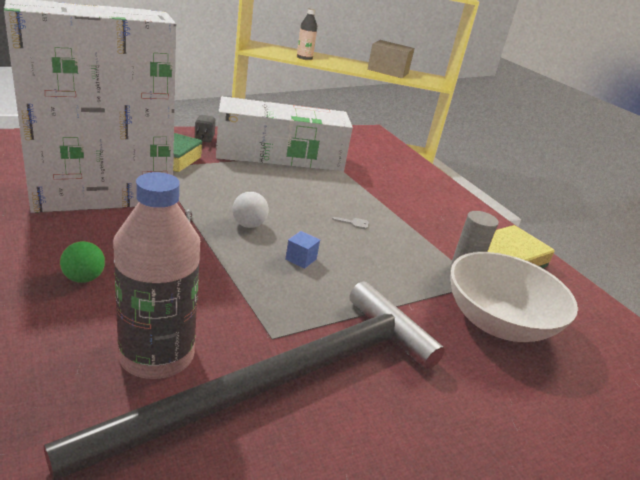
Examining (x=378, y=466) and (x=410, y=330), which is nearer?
(x=378, y=466)

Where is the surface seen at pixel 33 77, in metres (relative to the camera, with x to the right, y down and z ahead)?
(-0.292, -0.166, 0.559)

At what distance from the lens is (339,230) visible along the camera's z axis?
2.324 feet

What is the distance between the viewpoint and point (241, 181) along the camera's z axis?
78.4 centimetres

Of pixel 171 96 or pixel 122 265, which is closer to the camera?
pixel 122 265

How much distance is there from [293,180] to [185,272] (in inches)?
16.62

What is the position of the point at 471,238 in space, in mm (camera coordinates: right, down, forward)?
(176, -2, 634)

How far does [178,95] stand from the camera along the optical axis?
3.287 metres

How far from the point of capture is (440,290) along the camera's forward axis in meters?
0.628

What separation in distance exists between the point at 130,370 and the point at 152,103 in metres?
0.314

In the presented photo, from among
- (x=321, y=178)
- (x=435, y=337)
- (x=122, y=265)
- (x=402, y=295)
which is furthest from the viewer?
(x=321, y=178)

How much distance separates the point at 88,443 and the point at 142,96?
0.389 metres

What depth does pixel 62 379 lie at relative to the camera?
437mm

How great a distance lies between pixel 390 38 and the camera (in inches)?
164.69

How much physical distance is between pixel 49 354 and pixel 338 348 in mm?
244

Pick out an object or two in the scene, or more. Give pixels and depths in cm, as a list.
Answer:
- cylinder (476,234): 62.9 cm
- box (91,100): 59.3 cm

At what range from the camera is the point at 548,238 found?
2509mm

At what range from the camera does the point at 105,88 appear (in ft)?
1.942
